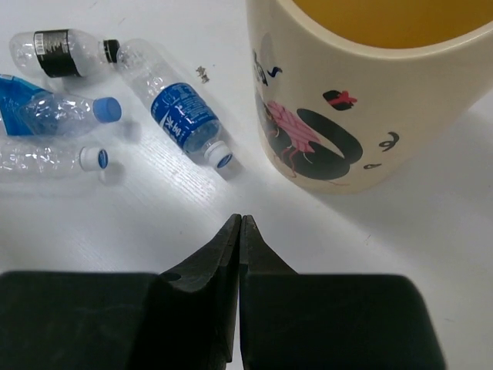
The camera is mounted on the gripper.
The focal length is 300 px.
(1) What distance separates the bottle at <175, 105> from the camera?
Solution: about 36.4 cm
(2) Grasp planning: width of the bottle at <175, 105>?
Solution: about 6.1 cm
